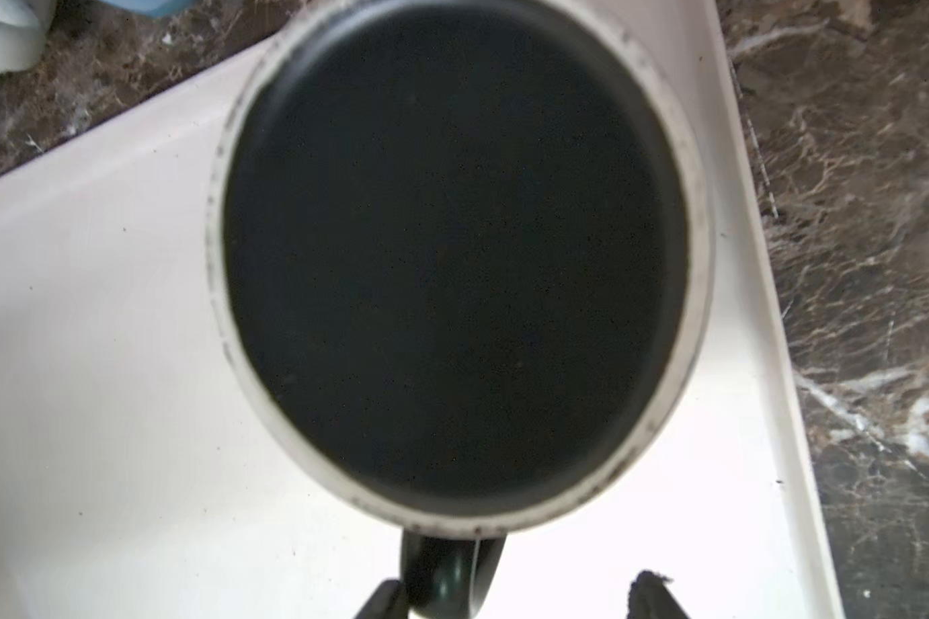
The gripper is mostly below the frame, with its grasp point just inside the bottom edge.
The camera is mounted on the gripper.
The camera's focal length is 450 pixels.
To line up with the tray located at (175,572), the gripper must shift left.
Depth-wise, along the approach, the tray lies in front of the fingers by 0.09 m.
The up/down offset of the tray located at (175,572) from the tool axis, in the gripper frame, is 0.10 m down.
